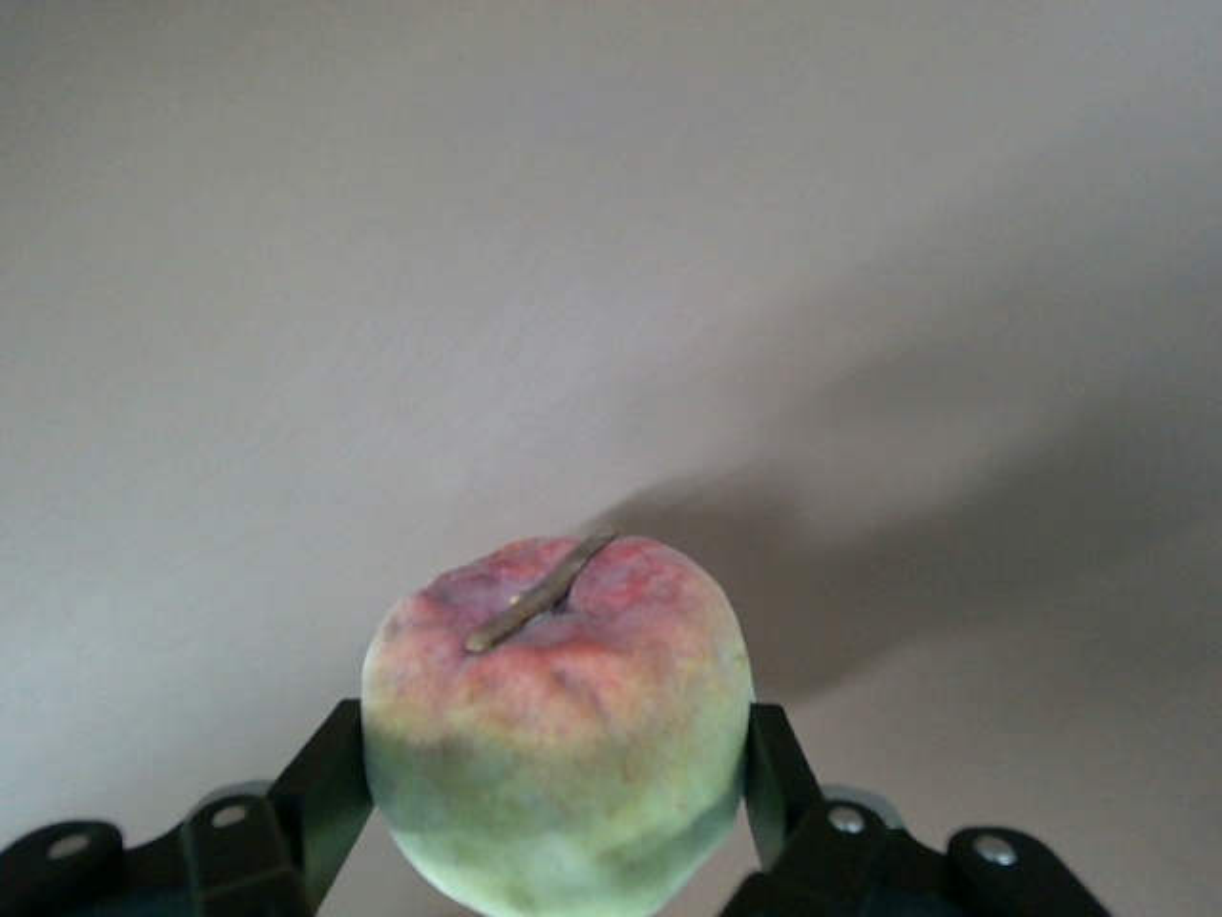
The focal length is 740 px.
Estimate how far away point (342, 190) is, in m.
0.232
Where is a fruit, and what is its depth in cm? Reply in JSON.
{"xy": [554, 768], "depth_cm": 12.0}
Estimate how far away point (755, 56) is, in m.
0.201
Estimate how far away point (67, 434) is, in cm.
26.8
